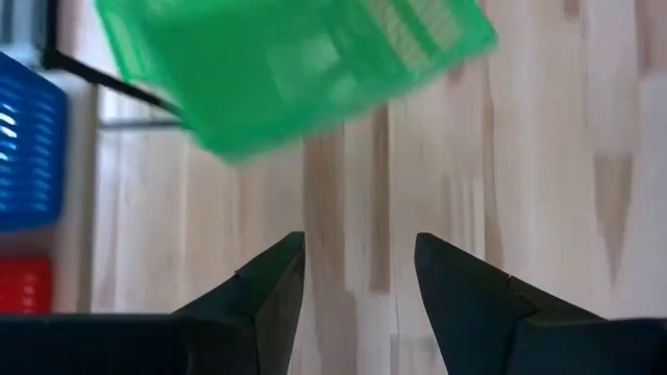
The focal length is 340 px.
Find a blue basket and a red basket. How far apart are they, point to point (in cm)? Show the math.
Blue basket: pixel (33, 100), depth: about 20.3 cm
Red basket: pixel (26, 290), depth: about 21.8 cm
Difference in the image plane: about 12.1 cm
Depth difference = 21.8 - 20.3 = 1.5 cm
Distance = sqrt(difference in the image plane^2 + depth difference^2) = sqrt(12.1^2 + 1.5^2) = 12.2 cm
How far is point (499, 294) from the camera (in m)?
0.066
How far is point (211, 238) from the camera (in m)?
0.356
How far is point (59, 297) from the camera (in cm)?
21.9
